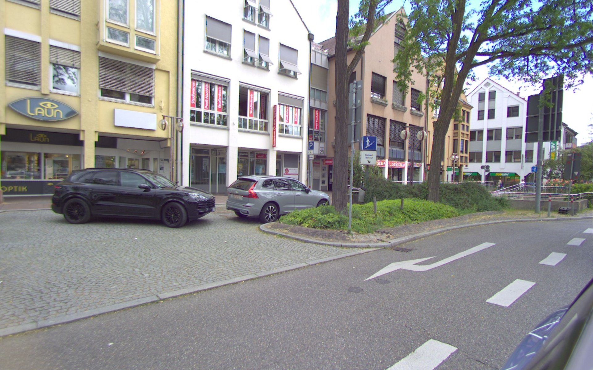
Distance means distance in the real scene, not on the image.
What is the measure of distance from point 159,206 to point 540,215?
14954 mm

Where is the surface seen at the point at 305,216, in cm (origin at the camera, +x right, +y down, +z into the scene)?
(40, 101, 918)

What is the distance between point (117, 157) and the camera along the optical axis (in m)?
17.3

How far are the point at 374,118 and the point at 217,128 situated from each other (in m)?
13.2

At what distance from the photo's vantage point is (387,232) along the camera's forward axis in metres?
8.05

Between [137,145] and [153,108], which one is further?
[137,145]

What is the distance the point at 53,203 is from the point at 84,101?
6.88m

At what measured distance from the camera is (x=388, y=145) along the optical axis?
26.1 m

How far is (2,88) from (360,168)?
18626 millimetres

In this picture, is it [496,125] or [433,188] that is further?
[496,125]

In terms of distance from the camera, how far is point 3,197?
1324 cm

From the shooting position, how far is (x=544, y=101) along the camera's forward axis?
13412mm

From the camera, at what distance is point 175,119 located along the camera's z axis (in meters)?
16.9

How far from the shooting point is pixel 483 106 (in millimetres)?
48487

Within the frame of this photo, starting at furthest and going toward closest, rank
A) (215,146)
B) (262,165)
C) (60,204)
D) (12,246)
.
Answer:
(262,165)
(215,146)
(60,204)
(12,246)

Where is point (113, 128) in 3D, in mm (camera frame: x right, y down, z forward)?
(-8809, -2528, 15059)

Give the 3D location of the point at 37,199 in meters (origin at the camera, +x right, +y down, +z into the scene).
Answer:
(-11.46, 0.79, 13.79)

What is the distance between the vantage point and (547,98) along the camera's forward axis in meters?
14.7

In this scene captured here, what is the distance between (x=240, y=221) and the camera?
1091 centimetres

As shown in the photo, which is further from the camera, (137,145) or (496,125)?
(496,125)

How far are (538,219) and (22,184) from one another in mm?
23192

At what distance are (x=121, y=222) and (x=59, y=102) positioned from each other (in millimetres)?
7674

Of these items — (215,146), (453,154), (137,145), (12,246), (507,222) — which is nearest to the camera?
(12,246)
